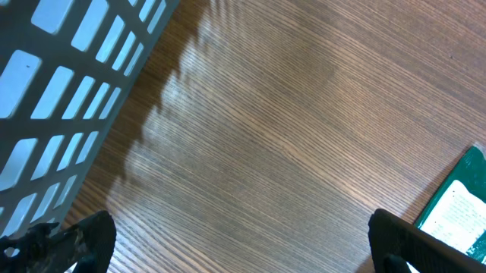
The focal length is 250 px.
Left/right direction to push the grey basket located at x=78, y=42 to the large green packet located at x=468, y=173: right.
toward the grey basket located at x=78, y=42, the camera-relative depth direction for the large green packet located at x=468, y=173: closer
Considering only the image's vertical axis, the way the large green packet located at x=468, y=173 lies from the grey basket located at x=78, y=42 is down.
